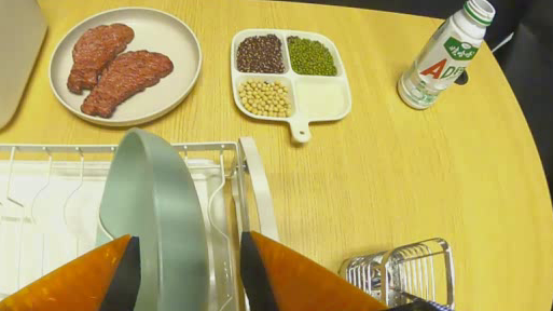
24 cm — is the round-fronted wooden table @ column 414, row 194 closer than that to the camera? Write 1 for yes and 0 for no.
0
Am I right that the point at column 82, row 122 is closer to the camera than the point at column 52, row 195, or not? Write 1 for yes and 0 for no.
0
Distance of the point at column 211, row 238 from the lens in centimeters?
32.7 cm
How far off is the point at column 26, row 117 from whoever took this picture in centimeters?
34.3 cm
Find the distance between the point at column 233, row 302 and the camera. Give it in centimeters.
30.3 cm
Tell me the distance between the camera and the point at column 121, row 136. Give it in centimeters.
36.1 cm
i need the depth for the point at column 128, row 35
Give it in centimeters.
41.0 cm
